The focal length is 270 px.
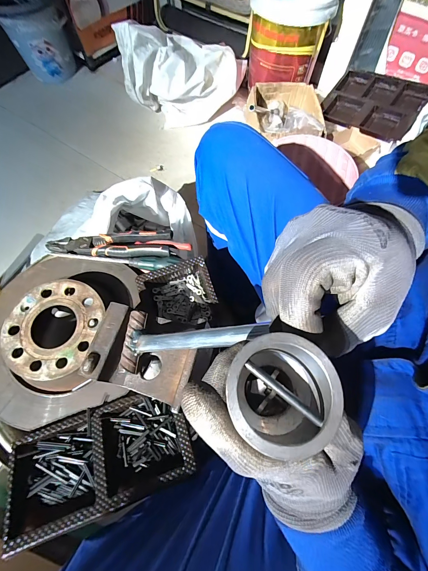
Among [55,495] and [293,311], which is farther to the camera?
[55,495]

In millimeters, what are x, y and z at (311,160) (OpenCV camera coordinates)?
(251, -322, 676)

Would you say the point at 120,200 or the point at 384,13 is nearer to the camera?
the point at 120,200

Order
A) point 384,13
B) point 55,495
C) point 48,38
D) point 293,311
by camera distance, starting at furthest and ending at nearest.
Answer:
point 48,38
point 384,13
point 55,495
point 293,311

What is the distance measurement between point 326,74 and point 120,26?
745 millimetres

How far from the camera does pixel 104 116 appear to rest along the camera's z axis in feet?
3.67

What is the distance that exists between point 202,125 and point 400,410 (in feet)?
3.81

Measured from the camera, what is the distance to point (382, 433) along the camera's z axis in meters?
0.20

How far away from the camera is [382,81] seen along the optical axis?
865mm

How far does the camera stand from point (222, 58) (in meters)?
0.95

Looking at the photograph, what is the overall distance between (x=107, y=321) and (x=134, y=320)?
0.120ft

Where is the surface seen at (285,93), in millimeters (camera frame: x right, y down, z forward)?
(265, -714, 968)

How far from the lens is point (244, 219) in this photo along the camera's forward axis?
39.8 centimetres

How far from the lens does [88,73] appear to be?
115.7 centimetres

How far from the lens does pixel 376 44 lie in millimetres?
957

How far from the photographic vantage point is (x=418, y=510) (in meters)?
0.19

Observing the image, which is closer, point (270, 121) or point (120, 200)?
point (120, 200)

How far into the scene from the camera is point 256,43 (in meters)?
0.92

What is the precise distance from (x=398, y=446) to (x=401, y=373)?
2.04 inches

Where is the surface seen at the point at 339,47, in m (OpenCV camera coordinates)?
(0.430, -0.813, 0.879)

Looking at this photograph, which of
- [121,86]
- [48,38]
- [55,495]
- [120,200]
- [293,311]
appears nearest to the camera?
[293,311]

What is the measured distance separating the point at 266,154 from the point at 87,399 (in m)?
0.44

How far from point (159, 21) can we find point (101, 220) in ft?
3.75
